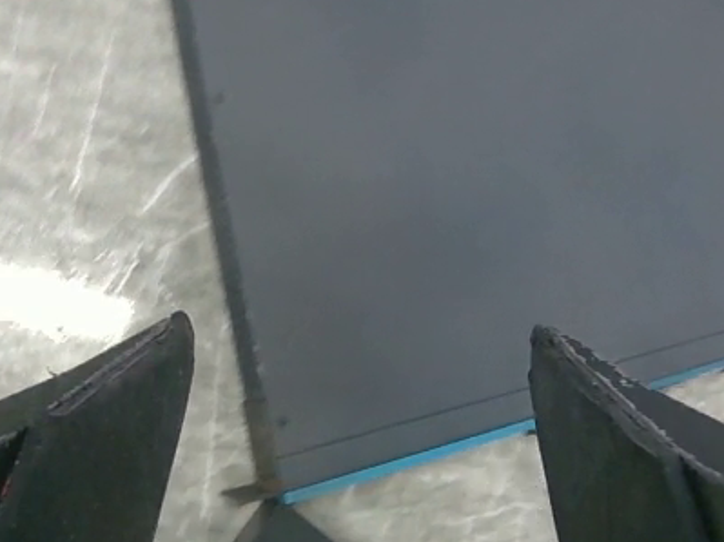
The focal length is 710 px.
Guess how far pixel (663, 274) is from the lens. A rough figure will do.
43 cm

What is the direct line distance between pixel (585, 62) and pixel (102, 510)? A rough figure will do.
41 cm

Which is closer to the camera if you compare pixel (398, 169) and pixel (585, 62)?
pixel (398, 169)

